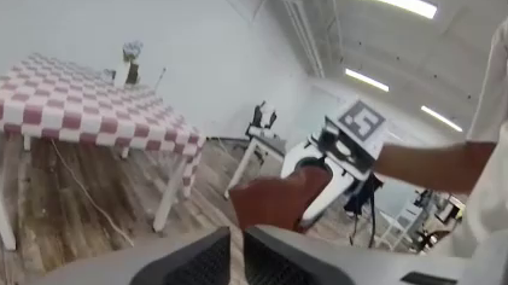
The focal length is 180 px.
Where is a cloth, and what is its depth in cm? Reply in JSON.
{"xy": [275, 202], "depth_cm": 19.8}
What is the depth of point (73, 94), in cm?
57.4
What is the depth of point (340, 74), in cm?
431.0
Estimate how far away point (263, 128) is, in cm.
362.5
